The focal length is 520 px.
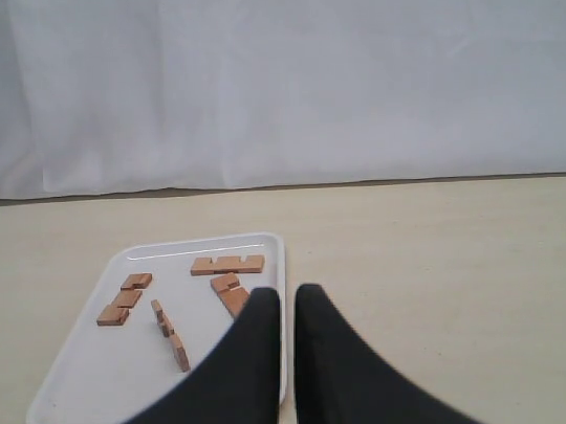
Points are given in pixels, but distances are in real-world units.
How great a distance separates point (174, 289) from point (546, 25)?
493mm

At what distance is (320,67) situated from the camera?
0.62m

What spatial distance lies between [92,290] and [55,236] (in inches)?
6.68

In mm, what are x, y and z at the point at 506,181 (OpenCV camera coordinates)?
(279, -38, 659)

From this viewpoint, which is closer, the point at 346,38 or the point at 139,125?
the point at 346,38

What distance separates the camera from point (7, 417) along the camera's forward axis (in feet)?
1.29

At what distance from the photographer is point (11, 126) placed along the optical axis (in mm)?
702

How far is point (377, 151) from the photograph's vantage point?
664mm

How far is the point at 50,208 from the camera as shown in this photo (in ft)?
2.42

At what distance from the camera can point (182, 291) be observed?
515mm

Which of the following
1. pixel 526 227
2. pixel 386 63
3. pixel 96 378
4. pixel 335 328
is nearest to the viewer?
pixel 335 328

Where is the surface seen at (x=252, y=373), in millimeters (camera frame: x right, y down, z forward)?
(-5, 24, 79)

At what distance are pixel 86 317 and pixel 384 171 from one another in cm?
40.0

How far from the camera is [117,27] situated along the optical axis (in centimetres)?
62.4

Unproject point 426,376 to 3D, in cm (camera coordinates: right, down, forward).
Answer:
(10.5, 12.1, 38.9)

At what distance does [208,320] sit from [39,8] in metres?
0.44

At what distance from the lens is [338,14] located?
59.5cm

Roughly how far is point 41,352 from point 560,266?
0.48 metres

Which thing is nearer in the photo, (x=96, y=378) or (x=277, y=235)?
(x=96, y=378)

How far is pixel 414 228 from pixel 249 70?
0.27 meters

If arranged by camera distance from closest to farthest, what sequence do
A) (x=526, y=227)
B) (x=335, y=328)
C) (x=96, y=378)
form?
(x=335, y=328)
(x=96, y=378)
(x=526, y=227)

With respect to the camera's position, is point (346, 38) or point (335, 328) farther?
point (346, 38)

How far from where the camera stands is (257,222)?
0.63 metres
